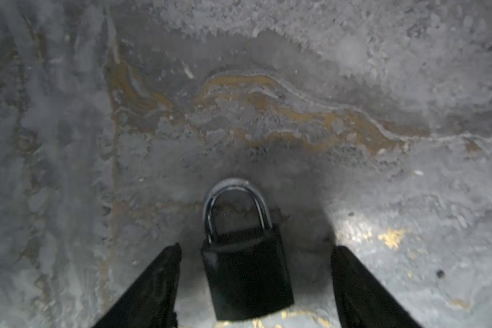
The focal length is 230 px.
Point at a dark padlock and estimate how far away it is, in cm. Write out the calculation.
Location: (243, 256)
Edge pixels: (202, 257), (281, 239)
Size in pixels = √((281 - 202)² + (257 - 239)²) = 81 px
Actual size ≈ 3.1 cm
Depth = focal length × actual size / size in pixels = 230 × 3.1 / 81 = 8.8 cm
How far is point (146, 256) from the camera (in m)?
0.101
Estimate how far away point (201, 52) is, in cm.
9.6
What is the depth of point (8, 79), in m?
0.099
